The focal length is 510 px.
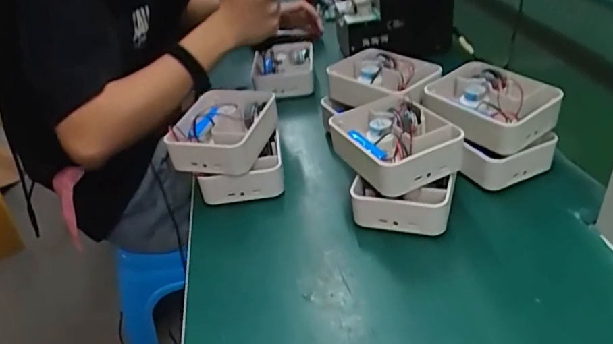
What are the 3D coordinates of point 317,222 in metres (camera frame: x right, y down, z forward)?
(0.012, 0.056, 0.565)

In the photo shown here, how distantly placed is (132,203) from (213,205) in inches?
13.52

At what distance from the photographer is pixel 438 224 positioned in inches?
20.13

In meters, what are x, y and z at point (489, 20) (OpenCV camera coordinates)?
(0.308, -0.255, 0.855)

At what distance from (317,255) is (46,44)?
41.4 centimetres

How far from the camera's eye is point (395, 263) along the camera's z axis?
1.632 ft

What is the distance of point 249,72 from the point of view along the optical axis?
0.855 metres

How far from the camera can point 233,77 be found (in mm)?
802

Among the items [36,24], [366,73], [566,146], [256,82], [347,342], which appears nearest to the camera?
[347,342]

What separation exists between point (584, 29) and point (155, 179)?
29.53 inches

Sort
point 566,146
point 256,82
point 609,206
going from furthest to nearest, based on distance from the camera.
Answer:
point 566,146, point 256,82, point 609,206

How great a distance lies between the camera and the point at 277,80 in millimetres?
836

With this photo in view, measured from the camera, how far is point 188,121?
619 mm

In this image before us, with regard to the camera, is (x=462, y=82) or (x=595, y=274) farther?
(x=462, y=82)

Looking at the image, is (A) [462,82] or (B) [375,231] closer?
(B) [375,231]

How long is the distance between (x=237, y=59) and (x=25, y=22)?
11.56 inches

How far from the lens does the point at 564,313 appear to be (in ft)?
1.401

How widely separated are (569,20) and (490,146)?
17.01 inches

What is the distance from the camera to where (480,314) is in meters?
0.432

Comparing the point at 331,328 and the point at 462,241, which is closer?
the point at 331,328

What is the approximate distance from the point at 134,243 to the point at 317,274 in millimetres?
547

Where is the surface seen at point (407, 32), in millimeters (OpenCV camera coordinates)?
(177, -244, 891)

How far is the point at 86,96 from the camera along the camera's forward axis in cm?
77.4
